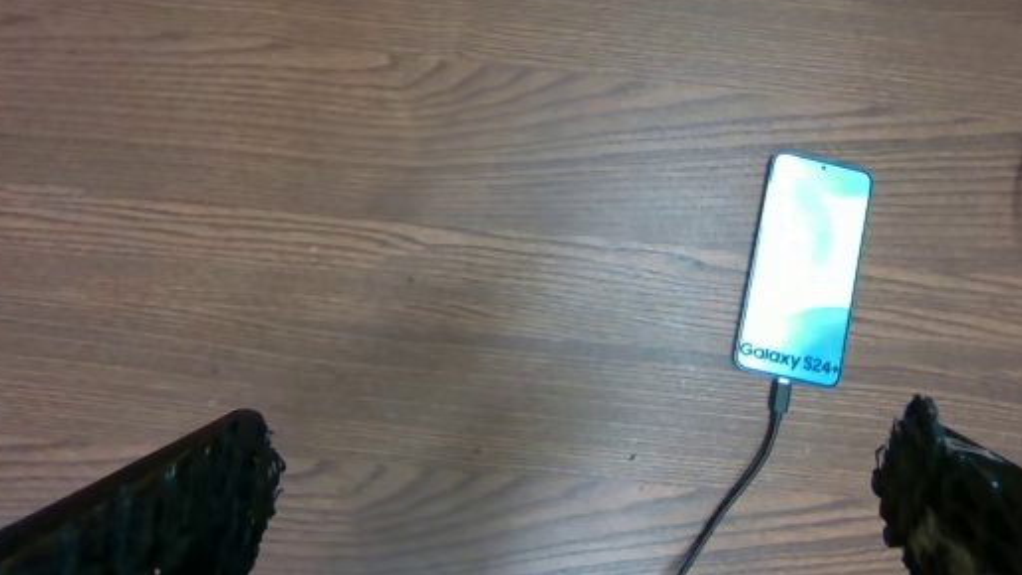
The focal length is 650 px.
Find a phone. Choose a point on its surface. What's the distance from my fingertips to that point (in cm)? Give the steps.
Where the fingertips would meet: at (584, 449), depth ~ 9.5 cm
Phone: at (812, 227), depth ~ 45.7 cm
Forward = object depth - fingertip depth = 45.7 - 9.5 = 36.2 cm
Right of the fingertips ~ 15.8 cm
Down from the fingertips ~ -3.0 cm
Distance = sqrt(forward**2 + right**2 + down**2) = sqrt(36.2**2 + 15.8**2 + (-3.0)**2) = 39.6 cm
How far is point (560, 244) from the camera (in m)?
0.453
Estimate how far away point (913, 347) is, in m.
0.459
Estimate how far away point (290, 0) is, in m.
0.466
